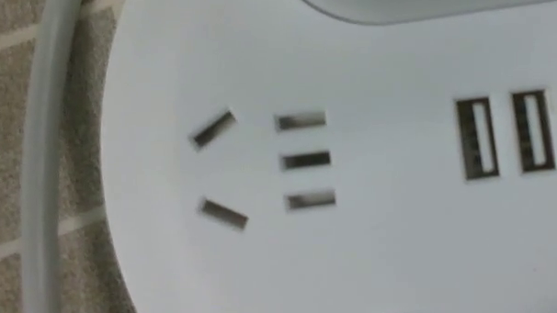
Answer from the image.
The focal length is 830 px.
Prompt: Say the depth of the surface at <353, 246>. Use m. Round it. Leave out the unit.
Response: 0.13

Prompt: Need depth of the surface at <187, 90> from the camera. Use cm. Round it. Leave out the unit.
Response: 14

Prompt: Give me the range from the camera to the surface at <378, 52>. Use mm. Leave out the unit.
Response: 128

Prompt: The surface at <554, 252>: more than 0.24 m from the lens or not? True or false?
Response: False

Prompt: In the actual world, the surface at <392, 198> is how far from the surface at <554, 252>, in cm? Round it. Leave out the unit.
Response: 3

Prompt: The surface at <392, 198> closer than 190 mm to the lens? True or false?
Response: True

